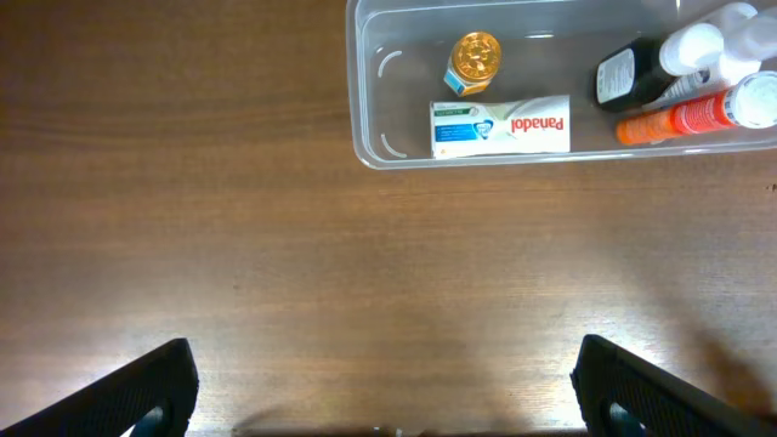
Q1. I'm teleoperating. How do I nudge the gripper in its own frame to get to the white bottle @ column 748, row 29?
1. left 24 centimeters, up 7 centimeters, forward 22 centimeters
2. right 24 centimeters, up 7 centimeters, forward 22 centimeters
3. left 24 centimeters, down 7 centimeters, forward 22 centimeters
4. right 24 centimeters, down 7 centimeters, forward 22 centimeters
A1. 2

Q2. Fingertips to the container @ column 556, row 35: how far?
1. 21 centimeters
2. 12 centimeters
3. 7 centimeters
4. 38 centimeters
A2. 4

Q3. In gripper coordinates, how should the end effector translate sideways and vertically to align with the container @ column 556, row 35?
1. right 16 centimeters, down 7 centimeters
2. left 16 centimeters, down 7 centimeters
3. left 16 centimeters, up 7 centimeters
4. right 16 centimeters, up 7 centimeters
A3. 4

